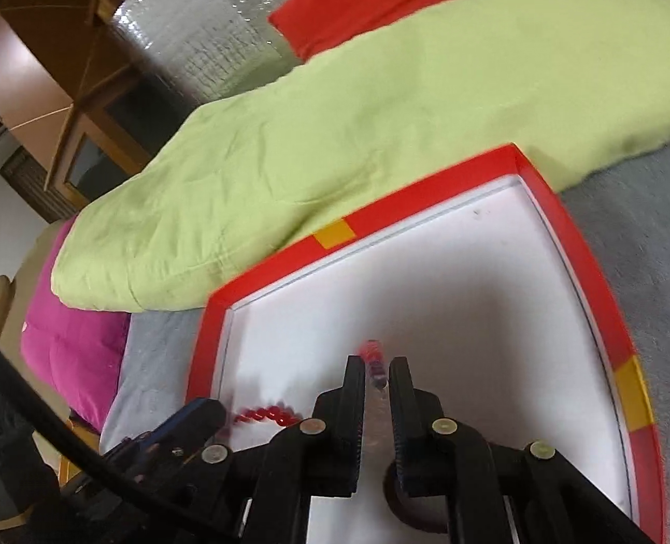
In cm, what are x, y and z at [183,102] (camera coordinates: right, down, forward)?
(-45.0, -48.5, 74.8)

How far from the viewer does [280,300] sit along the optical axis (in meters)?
0.239

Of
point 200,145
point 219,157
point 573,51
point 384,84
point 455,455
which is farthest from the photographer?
point 200,145

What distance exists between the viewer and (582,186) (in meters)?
0.144

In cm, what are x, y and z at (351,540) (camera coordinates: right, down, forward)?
(0.3, 12.8, 11.2)

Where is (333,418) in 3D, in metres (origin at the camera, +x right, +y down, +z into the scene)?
(-0.001, 0.041, 0.083)

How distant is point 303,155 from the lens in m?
0.218

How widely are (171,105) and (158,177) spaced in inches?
20.42

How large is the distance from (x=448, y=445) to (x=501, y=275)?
9.9 cm

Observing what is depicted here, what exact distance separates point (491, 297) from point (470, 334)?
2.1cm

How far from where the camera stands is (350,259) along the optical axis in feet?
0.696

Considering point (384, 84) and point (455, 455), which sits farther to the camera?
point (384, 84)

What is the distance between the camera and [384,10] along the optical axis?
1.449 feet

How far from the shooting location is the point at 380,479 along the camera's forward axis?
4.84 inches

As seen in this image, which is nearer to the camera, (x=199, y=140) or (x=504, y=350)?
(x=504, y=350)

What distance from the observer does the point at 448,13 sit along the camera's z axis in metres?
0.183

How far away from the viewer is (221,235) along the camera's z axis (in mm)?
255

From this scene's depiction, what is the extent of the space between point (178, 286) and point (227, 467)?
259 millimetres

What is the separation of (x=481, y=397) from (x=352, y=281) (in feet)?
0.356

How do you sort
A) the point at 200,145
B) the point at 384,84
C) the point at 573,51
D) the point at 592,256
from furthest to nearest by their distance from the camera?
1. the point at 200,145
2. the point at 384,84
3. the point at 573,51
4. the point at 592,256

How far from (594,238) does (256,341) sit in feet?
0.771

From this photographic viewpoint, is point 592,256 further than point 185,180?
No

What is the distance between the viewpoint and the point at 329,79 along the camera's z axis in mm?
228
